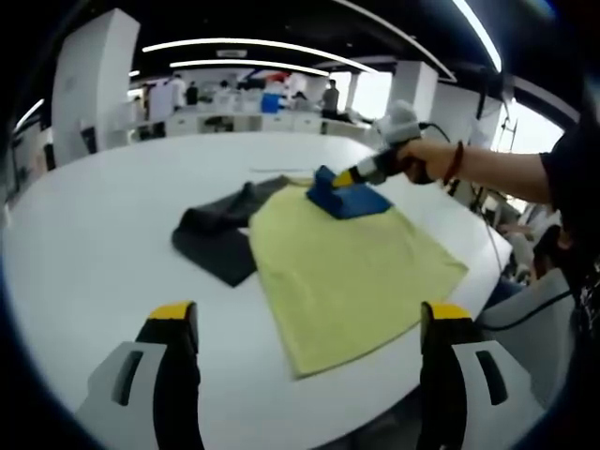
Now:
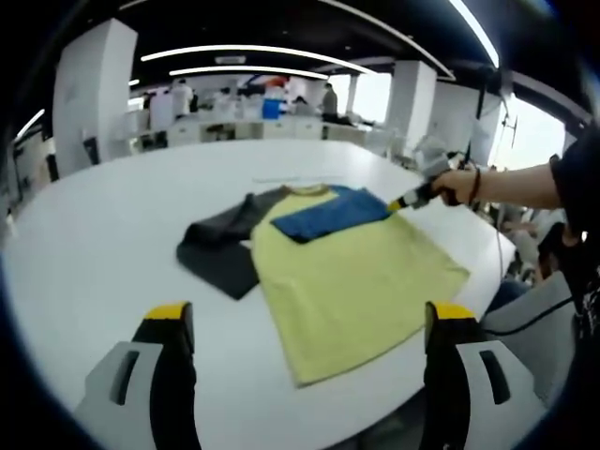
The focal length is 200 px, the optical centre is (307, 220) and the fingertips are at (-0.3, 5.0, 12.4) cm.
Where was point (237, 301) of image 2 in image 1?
[234, 288]
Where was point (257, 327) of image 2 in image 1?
[254, 316]
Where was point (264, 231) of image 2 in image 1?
[263, 219]
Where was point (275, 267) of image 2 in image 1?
[273, 256]
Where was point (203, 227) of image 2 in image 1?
[200, 212]
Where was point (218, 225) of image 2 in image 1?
[215, 211]
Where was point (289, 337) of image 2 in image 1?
[286, 327]
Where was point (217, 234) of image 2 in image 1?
[213, 220]
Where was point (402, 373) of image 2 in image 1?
[400, 369]
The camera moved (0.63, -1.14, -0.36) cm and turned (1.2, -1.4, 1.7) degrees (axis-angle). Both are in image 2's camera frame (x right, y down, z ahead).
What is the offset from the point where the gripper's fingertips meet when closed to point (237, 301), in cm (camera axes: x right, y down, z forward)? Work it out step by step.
Same point in image 1: (234, 288)
Lens distortion: small
Corrected for the turn = (234, 288) rotated by (-1.2, 1.4, -1.7) degrees = (241, 294)
Shift in y = 294 - 301 = -7 px, too small to triangulate
Depth ~ 22.9 cm
Right of the camera ~ -8.9 cm
Down from the camera ~ 10.3 cm
From the fingertips = (right, down, depth) - fingertips = (-8.9, 10.3, 22.9) - (-0.3, 5.0, 12.4) = (-8.6, 5.3, 10.5) cm
Between the fingers? no
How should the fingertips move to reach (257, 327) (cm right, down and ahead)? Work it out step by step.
Same point in image 1: (254, 316)
Lens distortion: too large to triangulate
Depth ~ 20.4 cm
Right of the camera ~ -5.8 cm
Down from the camera ~ 12.5 cm
From the fingertips = (right, down, depth) - fingertips = (-5.8, 12.5, 20.4) - (-0.3, 5.0, 12.4) = (-5.5, 7.5, 8.0) cm
Between the fingers? no
